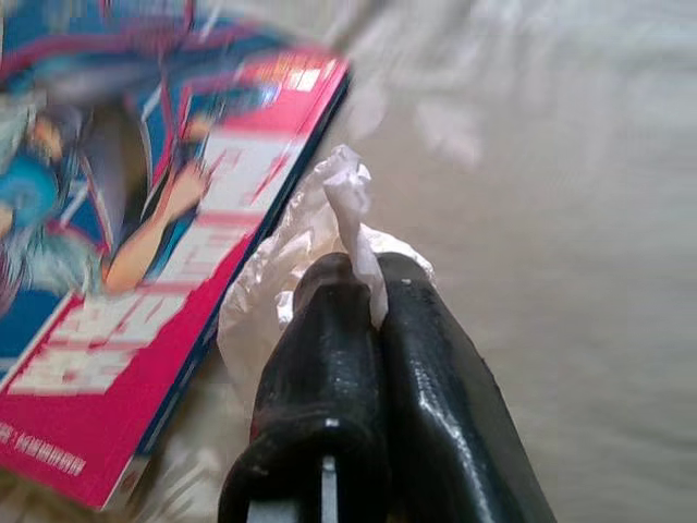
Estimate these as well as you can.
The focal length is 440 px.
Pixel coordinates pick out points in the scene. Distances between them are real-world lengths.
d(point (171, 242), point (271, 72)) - 98 millimetres.
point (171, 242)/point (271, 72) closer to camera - Point (171, 242).
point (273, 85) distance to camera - 209 millimetres.
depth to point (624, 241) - 206 millimetres.
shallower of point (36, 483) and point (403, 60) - Point (36, 483).
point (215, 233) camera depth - 177 millimetres.
